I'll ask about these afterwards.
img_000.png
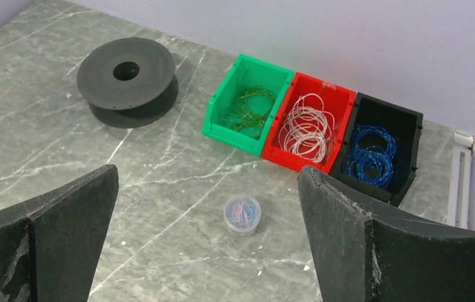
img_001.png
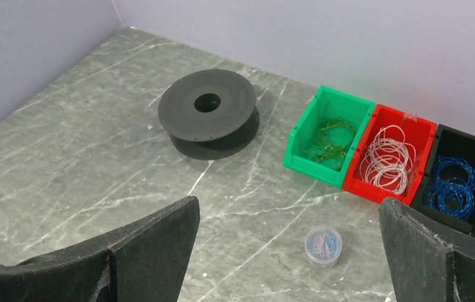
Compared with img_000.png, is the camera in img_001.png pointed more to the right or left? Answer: left
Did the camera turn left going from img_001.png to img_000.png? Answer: no
